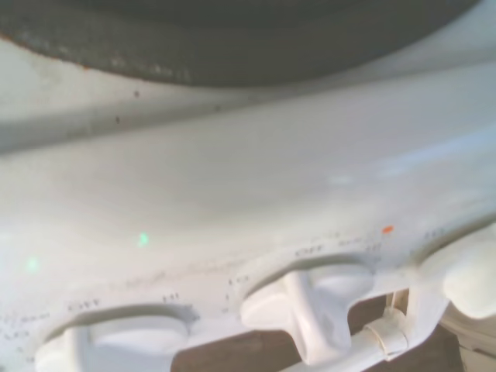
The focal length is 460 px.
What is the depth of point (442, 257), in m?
0.17
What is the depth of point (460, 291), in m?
0.18
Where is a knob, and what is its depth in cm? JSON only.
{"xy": [135, 344], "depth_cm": 14.8}
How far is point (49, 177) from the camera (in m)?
0.11
